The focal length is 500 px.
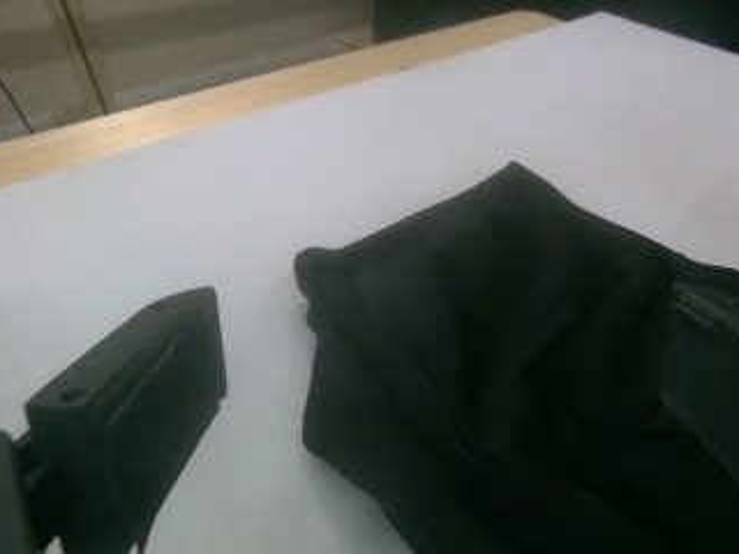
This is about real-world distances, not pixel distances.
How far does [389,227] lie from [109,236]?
0.141 meters

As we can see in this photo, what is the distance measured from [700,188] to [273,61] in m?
1.491

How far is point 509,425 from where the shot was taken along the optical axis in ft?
0.561

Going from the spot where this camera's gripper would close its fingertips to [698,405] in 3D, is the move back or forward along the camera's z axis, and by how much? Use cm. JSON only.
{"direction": "back", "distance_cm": 3.4}

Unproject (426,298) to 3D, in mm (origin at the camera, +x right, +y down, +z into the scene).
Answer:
(24, 9, 212)

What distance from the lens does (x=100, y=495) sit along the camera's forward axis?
0.064 metres

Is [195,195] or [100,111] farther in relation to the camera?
[100,111]

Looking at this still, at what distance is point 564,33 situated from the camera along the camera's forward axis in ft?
1.576

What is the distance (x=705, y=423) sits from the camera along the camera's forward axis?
78 mm

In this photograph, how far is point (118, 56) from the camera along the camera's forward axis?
4.189 feet

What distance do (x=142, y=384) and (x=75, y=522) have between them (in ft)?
0.059

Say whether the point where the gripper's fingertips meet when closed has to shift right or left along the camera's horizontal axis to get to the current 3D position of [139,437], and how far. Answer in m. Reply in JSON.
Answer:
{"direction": "left", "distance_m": 0.046}

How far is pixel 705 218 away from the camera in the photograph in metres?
0.273

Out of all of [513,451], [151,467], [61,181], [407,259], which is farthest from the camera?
[61,181]

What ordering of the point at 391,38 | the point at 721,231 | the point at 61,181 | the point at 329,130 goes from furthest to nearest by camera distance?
1. the point at 391,38
2. the point at 329,130
3. the point at 61,181
4. the point at 721,231

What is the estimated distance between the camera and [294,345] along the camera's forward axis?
209 mm

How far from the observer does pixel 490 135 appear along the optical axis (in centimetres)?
33.8

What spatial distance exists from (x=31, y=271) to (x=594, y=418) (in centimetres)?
25.3

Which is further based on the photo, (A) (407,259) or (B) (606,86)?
(B) (606,86)

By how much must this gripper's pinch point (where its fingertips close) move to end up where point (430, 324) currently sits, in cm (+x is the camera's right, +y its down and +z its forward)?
(1.1, 1.2, 9.1)

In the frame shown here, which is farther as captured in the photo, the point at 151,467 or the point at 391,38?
the point at 391,38

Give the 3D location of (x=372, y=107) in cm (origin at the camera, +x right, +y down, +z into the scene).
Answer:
(0.3, -12.3, 36.2)

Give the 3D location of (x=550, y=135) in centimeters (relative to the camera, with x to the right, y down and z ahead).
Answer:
(12.5, -9.8, 33.9)

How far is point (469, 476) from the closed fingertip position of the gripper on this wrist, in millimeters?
76

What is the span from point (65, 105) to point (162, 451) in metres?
1.442

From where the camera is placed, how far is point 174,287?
0.764 ft
